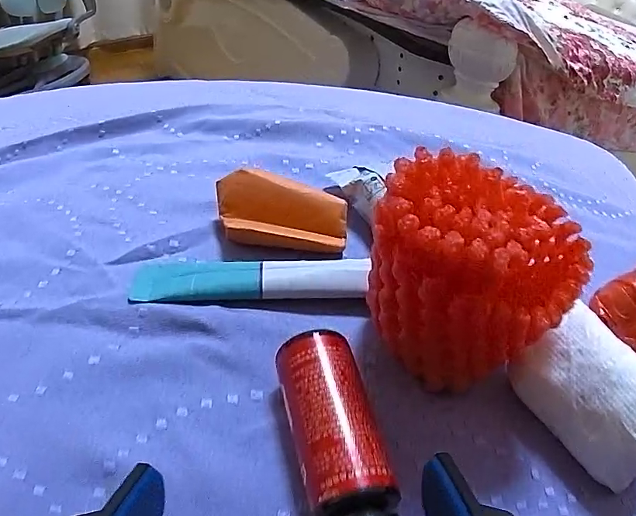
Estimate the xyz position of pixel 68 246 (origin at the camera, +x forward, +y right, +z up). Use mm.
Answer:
(188, -108, 9)

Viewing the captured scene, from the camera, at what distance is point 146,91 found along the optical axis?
1.092ft

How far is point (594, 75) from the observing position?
2.253ft

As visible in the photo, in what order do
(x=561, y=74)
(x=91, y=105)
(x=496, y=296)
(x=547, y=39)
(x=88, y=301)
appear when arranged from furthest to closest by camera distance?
(x=561, y=74), (x=547, y=39), (x=91, y=105), (x=88, y=301), (x=496, y=296)

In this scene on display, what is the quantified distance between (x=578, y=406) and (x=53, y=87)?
2232 millimetres

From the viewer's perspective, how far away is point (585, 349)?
129 mm

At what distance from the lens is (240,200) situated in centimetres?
19.9

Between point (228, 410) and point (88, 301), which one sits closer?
point (228, 410)

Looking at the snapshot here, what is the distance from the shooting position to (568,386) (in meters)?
0.13

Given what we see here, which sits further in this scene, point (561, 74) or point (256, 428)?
point (561, 74)

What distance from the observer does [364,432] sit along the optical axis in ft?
0.37

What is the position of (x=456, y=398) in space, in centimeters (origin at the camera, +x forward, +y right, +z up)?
(14.7, 4.6, -4.5)

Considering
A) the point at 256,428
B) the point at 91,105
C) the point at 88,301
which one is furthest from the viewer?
the point at 91,105

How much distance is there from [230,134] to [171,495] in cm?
21.8

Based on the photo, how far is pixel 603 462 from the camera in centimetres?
11.7

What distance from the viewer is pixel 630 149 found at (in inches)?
37.22

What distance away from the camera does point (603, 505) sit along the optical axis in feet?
0.39

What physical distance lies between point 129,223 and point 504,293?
6.37 inches

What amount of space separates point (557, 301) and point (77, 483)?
0.14m

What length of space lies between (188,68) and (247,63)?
2.031ft

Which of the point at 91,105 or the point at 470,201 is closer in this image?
the point at 470,201

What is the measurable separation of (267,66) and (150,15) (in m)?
1.75

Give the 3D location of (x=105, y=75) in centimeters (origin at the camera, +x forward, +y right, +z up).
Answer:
(207.0, -100.8, 94.6)
